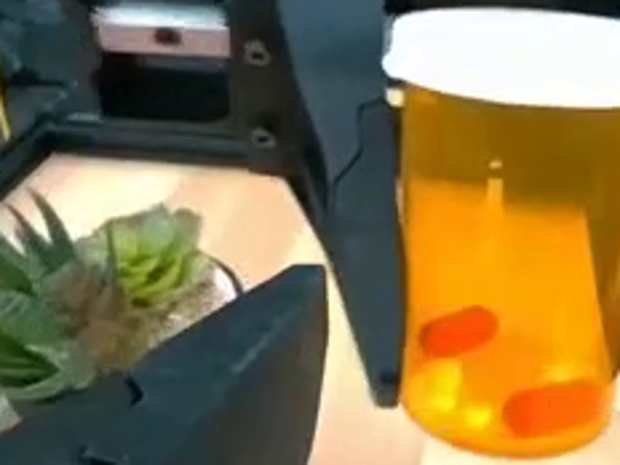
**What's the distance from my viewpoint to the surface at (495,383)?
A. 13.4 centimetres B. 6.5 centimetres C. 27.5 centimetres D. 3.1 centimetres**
A

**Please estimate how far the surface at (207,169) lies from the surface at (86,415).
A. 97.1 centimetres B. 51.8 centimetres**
B

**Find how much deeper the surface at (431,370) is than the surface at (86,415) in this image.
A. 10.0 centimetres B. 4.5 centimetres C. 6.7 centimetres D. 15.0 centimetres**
C

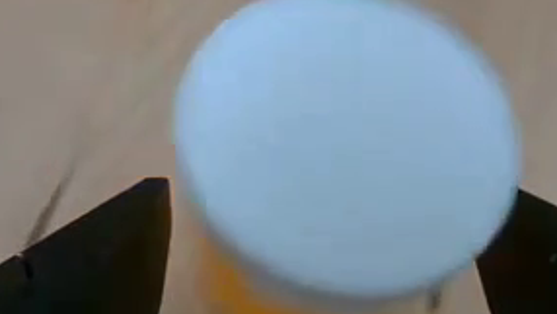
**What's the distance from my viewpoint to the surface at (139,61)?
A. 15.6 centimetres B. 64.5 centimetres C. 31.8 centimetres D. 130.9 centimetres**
A

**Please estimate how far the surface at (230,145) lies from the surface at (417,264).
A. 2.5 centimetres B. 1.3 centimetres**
A

